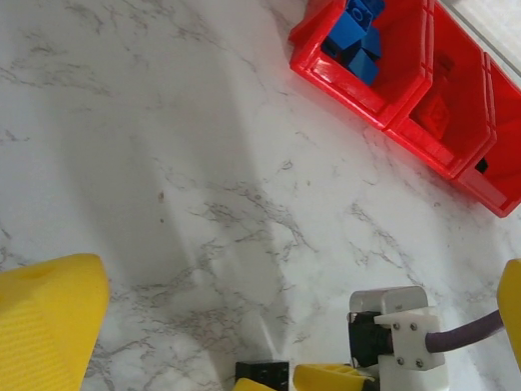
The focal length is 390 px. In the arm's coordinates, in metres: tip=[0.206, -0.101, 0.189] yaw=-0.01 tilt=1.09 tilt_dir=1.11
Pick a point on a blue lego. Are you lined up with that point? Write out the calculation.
Blue lego: at (351, 26)
Spot straight below the gripper: (102, 298)
Offset right in the picture ≈ 0.153 m
Offset up in the picture ≈ 0.243 m
Picture right, in the arm's axes = (cos(yaw), sin(yaw)) = (cos(-0.01), sin(-0.01)) = (1.000, -0.010)
Picture up, in the arm's axes = (-sin(yaw), cos(yaw)) = (0.010, 1.000)
Move = offset right × picture right + offset up × picture up = 0.153 × (1.000, -0.010) + 0.243 × (0.010, 1.000) = (0.155, 0.241) m
Target = tip + move = (0.206, -0.101) + (0.155, 0.241) = (0.361, 0.140) m
Length of the move = √(0.155² + 0.241²) = 0.287 m
Lined up (within 0.02 m)? 0.287 ≥ 0.02, so no
